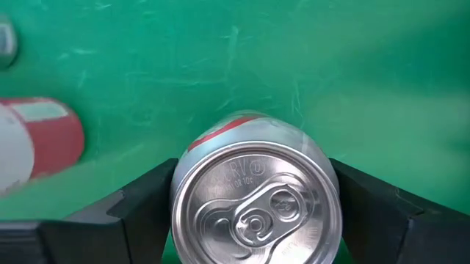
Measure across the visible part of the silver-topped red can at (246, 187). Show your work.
Physical span ≈ 6.0 cm
Endpoints: (170, 187), (338, 187)
Span in pixels = 338 - 170 = 168 px
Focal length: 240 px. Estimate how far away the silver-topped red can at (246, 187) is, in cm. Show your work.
Distance = focal length * physical span / span in pixels = 240 * 6.0 / 168 = 8.6 cm
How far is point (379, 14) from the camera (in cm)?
19.0
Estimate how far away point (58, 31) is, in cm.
20.3
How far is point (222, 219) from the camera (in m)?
0.087
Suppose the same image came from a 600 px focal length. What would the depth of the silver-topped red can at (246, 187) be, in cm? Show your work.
Distance = focal length * physical span / span in pixels = 600 * 6.0 / 168 = 21.4 cm
